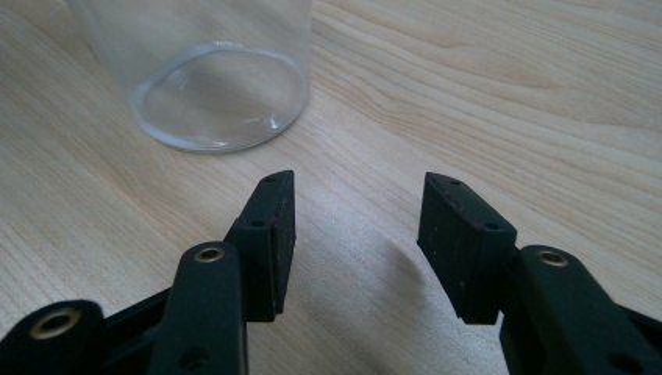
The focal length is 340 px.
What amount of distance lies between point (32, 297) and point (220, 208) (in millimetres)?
59

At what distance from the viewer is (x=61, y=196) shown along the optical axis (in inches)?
4.68

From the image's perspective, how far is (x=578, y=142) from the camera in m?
0.15

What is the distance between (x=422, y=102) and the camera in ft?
0.51

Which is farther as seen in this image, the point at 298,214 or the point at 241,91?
the point at 241,91

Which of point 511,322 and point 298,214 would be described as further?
point 298,214

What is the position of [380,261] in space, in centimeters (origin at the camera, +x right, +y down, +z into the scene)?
(1.7, 2.4, 11.2)

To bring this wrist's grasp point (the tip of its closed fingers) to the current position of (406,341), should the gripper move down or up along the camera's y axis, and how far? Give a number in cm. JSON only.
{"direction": "down", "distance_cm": 3.6}

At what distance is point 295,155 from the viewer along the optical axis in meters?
0.14

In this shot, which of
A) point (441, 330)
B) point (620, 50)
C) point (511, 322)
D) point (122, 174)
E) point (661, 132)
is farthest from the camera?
point (620, 50)

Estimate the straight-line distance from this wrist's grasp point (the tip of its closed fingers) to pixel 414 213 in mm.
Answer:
24

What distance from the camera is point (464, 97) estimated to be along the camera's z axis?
16.0cm

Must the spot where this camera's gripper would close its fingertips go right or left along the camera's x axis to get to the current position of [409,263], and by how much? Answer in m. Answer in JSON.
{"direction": "right", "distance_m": 0.018}

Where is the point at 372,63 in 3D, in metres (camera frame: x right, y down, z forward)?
(0.022, -0.063, 0.171)

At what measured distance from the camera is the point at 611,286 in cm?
11.2

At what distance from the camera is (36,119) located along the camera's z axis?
0.453 feet

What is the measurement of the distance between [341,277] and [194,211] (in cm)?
5.6

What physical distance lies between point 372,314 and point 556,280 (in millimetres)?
55

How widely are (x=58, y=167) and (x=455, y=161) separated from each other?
0.15 meters

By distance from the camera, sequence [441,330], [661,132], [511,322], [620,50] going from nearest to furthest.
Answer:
[511,322], [441,330], [661,132], [620,50]

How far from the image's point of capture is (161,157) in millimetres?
131

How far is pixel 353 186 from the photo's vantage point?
128 millimetres

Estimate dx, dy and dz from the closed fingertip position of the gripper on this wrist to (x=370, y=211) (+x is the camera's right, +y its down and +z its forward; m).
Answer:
(0.006, 0.000, 0.010)

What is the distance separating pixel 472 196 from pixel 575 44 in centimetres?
17.2

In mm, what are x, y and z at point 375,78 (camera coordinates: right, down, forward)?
(22, -53, 164)

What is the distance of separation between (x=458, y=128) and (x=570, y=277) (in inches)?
3.86
